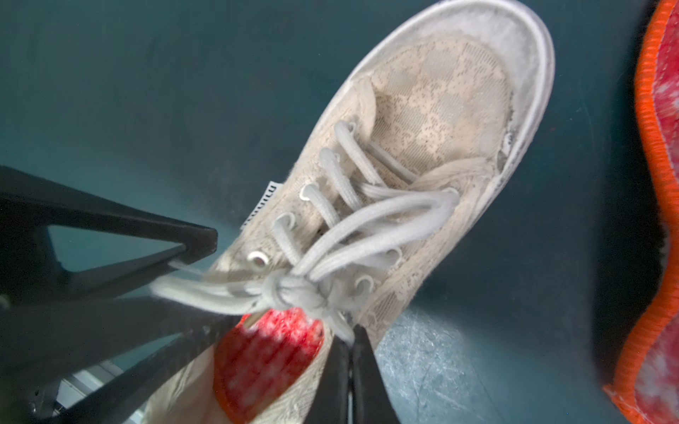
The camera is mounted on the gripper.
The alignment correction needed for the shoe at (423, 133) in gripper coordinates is 0.040m to the right and 0.064m up.
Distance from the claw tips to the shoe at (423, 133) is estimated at 0.106m.
